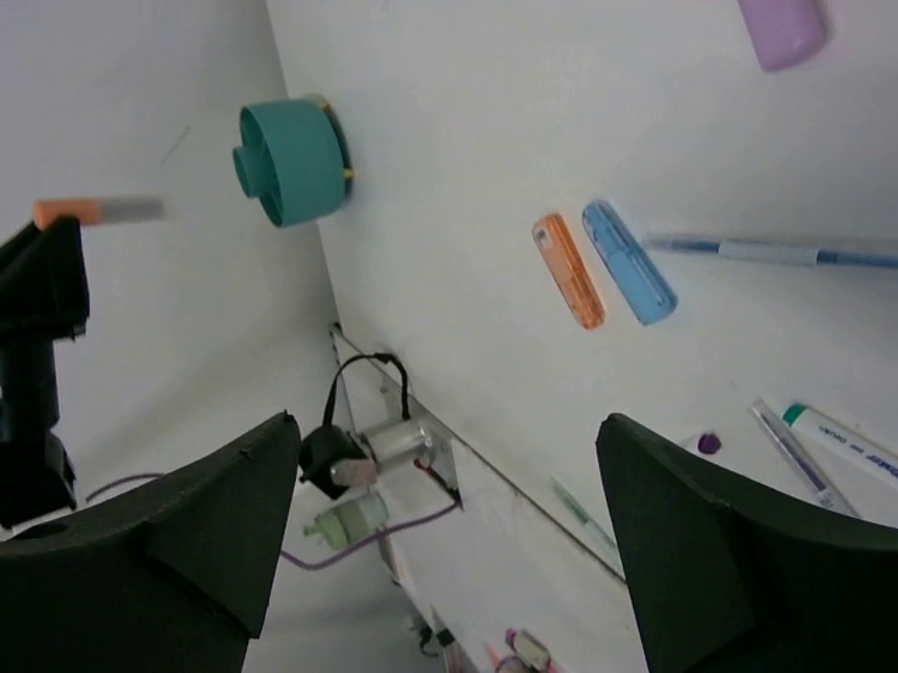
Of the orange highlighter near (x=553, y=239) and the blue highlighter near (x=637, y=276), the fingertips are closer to the blue highlighter.
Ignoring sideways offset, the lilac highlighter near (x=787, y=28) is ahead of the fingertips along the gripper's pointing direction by 15.5 cm.
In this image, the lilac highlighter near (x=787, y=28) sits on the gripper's right.
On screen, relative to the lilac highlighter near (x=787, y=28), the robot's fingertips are lower.
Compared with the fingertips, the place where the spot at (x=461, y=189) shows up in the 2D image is higher.
